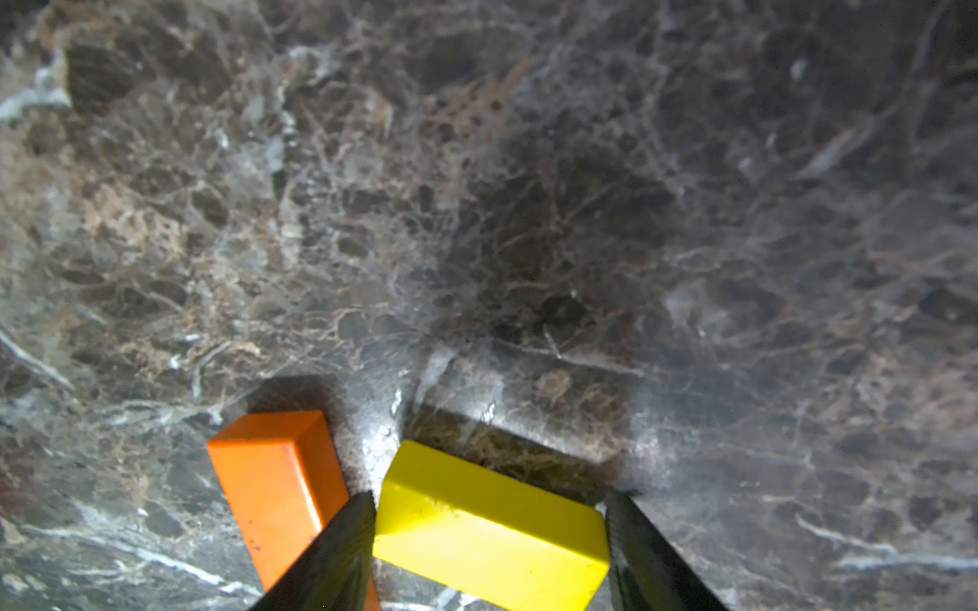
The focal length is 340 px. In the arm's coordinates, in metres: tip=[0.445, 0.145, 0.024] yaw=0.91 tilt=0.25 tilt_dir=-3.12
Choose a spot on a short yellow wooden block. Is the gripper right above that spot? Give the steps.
Short yellow wooden block: pixel (492, 534)
Spot straight below the gripper: (486, 509)
Gap right in the image ~ 0.003 m
Gap up in the image ~ 0.001 m
Image right, in the arm's axes = (cos(yaw), sin(yaw)) = (cos(0.91), sin(0.91)) = (0.614, 0.790)
Image up, in the arm's axes = (-sin(yaw), cos(yaw)) = (-0.790, 0.614)
Move = gap right * image right + gap up * image up = 0.003 * (0.614, 0.790) + 0.001 * (-0.790, 0.614) = (0.001, 0.003) m
Target = tip + move = (0.445, 0.145) + (0.001, 0.003) = (0.446, 0.148) m
Distance to move = sqrt(0.001**2 + 0.003**2) = 0.003 m
Lined up (within 0.02 m)? 0.003 < 0.02, so yes
